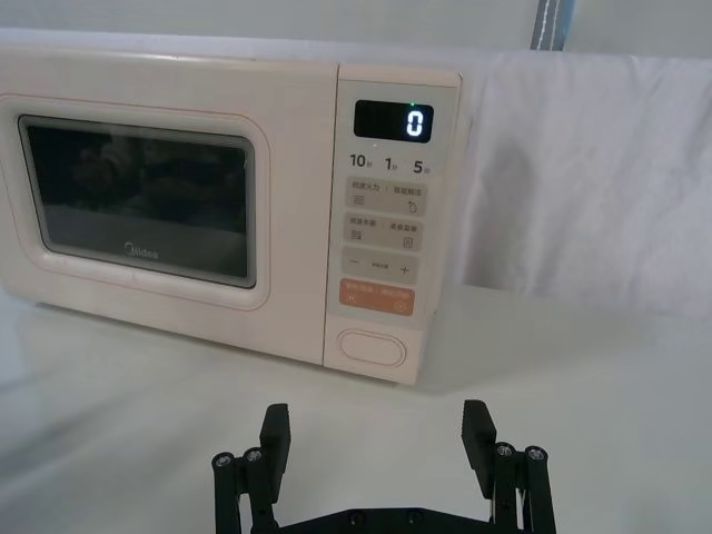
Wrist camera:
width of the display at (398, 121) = 2.3 cm.
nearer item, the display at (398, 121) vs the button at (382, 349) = The display.
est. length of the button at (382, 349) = 5.7 cm.
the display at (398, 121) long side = 5.2 cm.
